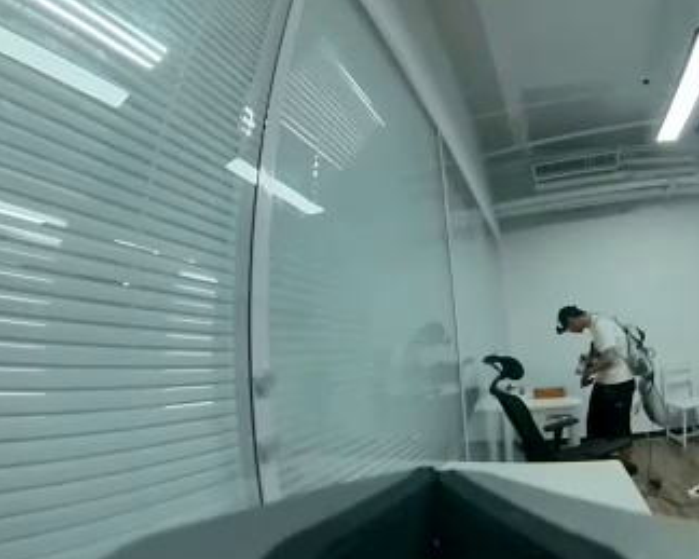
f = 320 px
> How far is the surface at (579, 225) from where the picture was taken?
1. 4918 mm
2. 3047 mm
2
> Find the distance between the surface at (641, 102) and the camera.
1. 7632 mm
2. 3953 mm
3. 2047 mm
3
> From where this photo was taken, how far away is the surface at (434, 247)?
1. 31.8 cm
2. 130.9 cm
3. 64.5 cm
2
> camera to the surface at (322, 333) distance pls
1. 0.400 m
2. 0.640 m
2
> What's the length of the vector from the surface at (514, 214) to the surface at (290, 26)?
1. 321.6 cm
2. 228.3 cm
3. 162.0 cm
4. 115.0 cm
1
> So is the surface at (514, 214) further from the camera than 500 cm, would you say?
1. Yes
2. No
2
